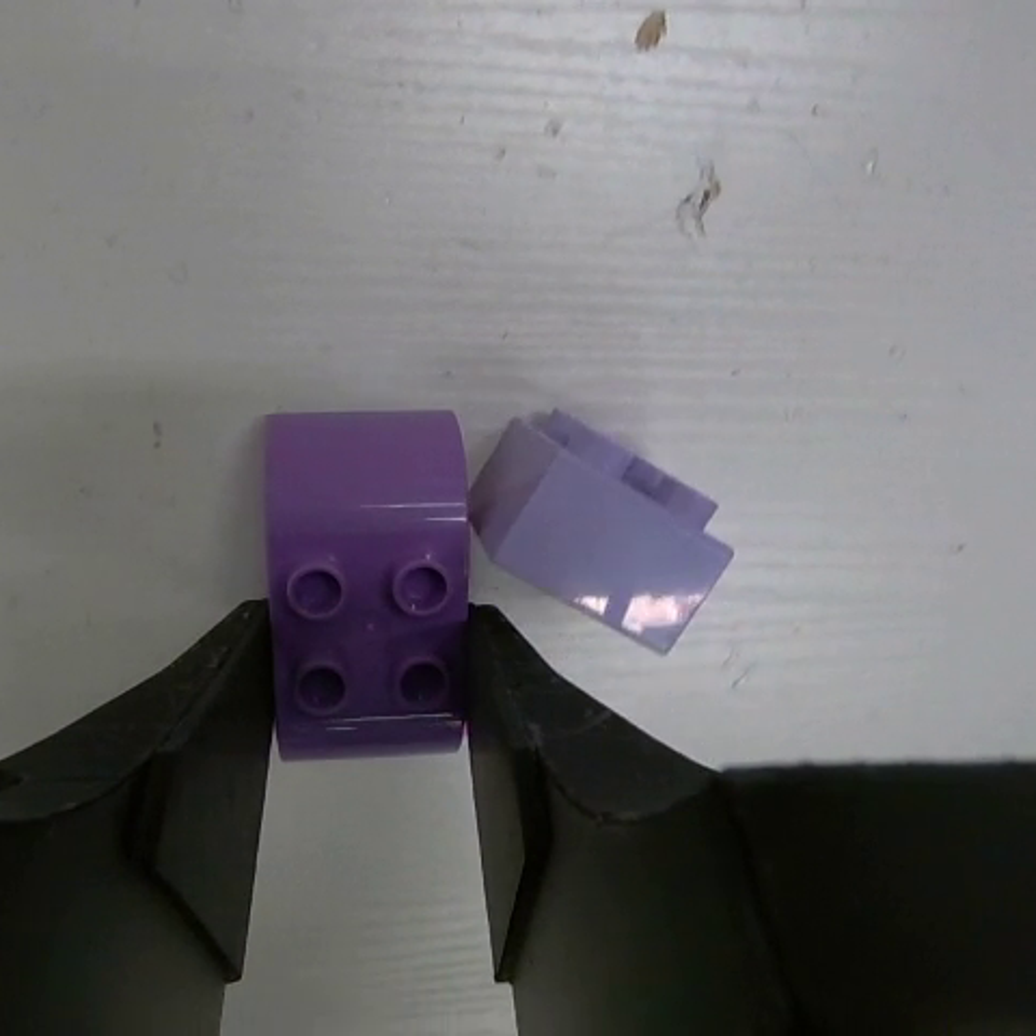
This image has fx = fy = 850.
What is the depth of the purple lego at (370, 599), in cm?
14.0
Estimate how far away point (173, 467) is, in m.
0.144
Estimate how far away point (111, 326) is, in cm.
13.7
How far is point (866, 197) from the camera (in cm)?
14.0
